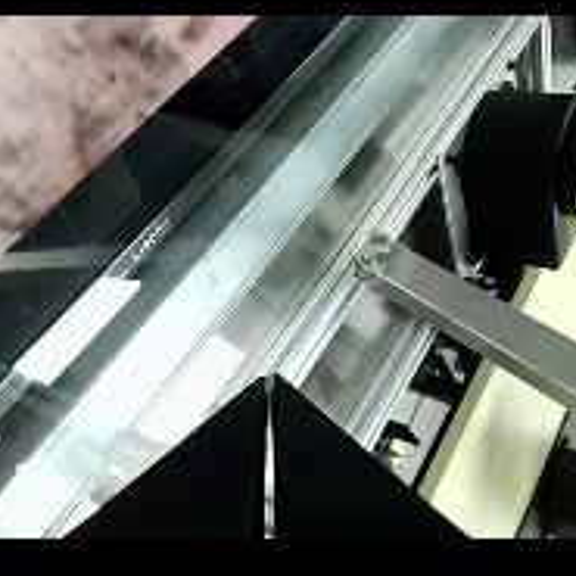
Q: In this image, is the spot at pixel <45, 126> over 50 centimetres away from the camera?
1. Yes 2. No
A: 2. No
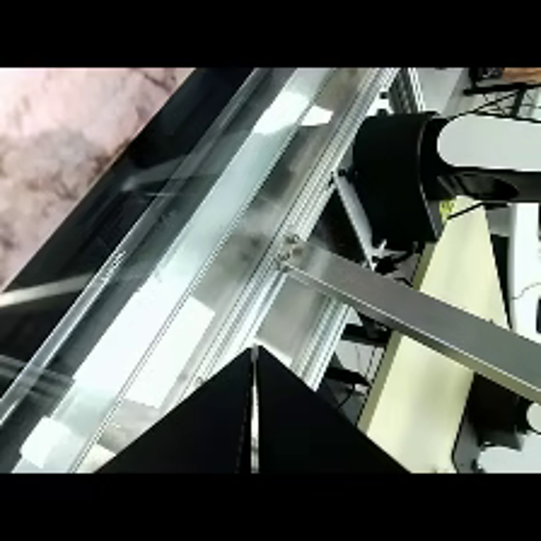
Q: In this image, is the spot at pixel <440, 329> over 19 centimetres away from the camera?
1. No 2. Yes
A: 2. Yes
